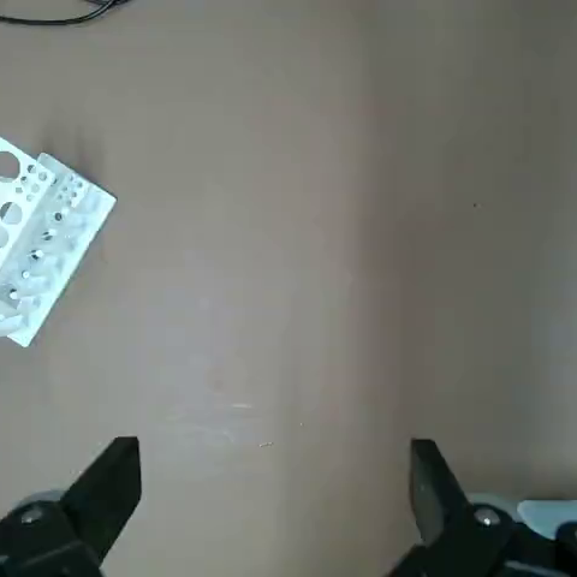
For alignment with the white perforated rack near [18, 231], the direction of travel is left.
For the jaws to point directly at the white perforated rack, the camera frame direction is up.
Counting only the direction the gripper points, the white perforated rack is ahead of the jaw tips by 31.8 centimeters.
